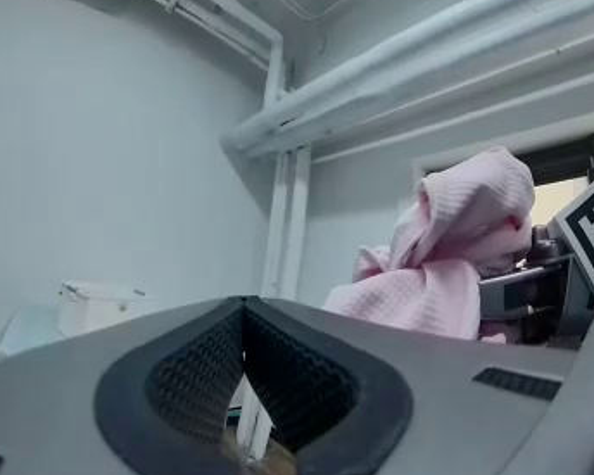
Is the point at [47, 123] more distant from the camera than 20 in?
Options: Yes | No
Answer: Yes
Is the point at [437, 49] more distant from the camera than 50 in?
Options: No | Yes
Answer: No
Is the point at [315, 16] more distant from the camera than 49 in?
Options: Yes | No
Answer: Yes
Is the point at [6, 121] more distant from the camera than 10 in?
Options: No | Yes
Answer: Yes
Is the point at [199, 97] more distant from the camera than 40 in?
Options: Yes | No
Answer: Yes
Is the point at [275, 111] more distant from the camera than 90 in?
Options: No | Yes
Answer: No
